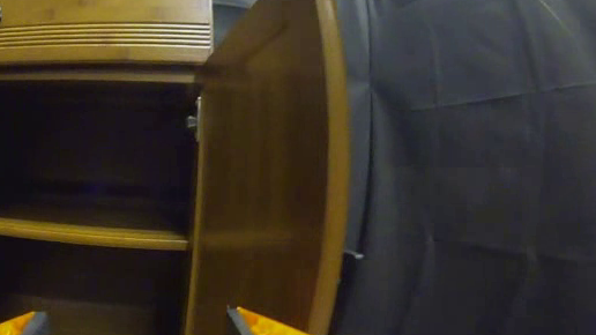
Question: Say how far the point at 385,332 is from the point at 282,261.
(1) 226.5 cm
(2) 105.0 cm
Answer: (2) 105.0 cm

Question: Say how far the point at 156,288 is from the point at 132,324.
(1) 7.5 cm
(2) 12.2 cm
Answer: (2) 12.2 cm

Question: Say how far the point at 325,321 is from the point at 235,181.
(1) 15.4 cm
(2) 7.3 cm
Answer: (1) 15.4 cm

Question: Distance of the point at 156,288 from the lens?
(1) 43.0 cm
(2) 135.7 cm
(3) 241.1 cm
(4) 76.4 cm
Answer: (4) 76.4 cm

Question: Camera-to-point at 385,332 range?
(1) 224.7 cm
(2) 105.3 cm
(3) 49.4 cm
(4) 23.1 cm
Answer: (2) 105.3 cm

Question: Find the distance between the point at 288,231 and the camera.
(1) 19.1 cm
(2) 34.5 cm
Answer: (1) 19.1 cm

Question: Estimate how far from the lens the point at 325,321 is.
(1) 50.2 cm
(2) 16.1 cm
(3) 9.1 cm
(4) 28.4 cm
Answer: (2) 16.1 cm

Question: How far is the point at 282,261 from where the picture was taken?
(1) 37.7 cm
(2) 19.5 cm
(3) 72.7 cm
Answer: (2) 19.5 cm

